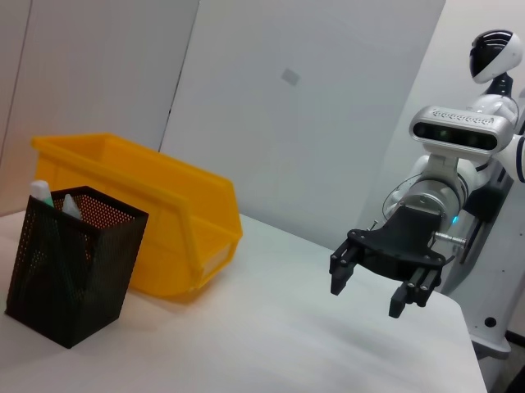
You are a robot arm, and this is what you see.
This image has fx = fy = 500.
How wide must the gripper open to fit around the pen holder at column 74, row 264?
9.7 cm
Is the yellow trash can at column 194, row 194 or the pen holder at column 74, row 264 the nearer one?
the pen holder
